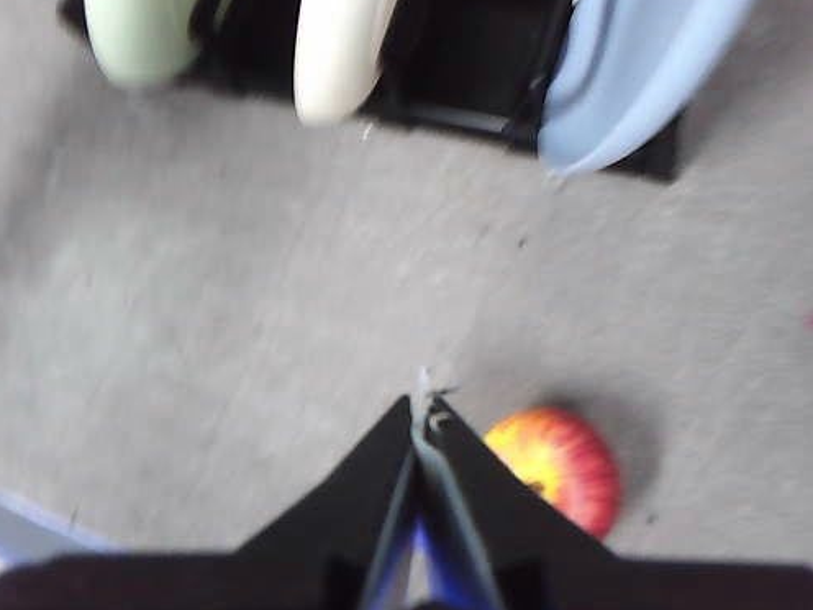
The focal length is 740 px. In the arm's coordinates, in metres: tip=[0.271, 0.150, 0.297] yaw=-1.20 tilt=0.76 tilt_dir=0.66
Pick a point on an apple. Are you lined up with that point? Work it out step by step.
Apple: pixel (556, 468)
Going straight down, the gripper lands at: (556, 501)
Offset right in the image ≈ 0.006 m
Offset up in the image ≈ 0.010 m
Image right, in the arm's axes = (cos(yaw), sin(yaw)) = (cos(-1.20), sin(-1.20)) = (0.362, -0.932)
Image up, in the arm's axes = (-sin(yaw), cos(yaw)) = (0.932, 0.362)
Move = offset right · image right + offset up · image up = 0.006 · (0.362, -0.932) + 0.010 · (0.932, 0.362) = (0.011, -0.002) m
New position = tip + move = (0.271, 0.150) + (0.011, -0.002) = (0.282, 0.148) m
Distance to move = √(0.011² + (-0.002)²) = 0.011 m
Lined up (within 0.02 m)? 0.011 < 0.02, so yes
